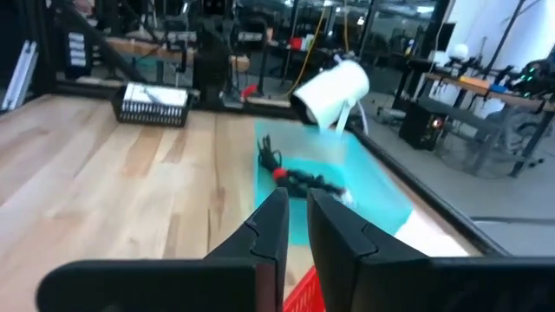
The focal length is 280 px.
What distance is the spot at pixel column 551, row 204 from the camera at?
2.68 metres
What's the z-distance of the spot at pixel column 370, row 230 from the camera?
0.07 metres
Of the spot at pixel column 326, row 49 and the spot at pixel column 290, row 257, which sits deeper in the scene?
The spot at pixel column 326, row 49
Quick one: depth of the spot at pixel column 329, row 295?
0.08 metres
